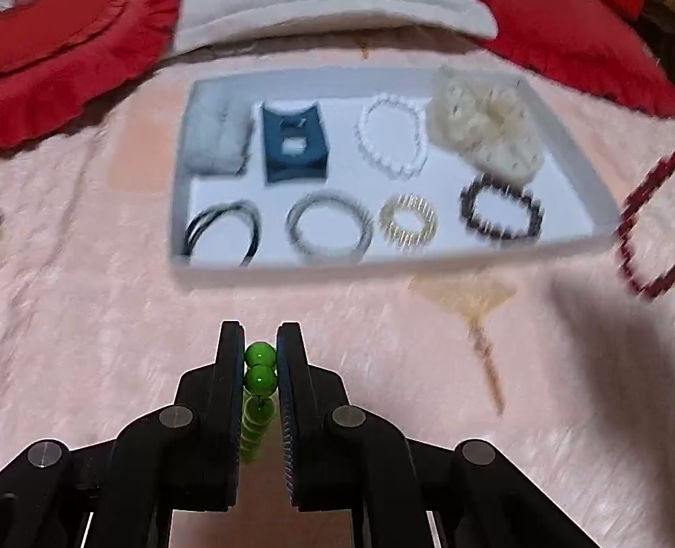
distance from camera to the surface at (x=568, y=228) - 31.0 centimetres
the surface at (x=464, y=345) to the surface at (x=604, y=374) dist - 11.0 centimetres
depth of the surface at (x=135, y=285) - 25.0 centimetres
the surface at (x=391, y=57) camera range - 43.6 centimetres
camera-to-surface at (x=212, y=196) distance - 29.6 centimetres
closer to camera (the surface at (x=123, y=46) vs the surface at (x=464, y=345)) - The surface at (x=464, y=345)
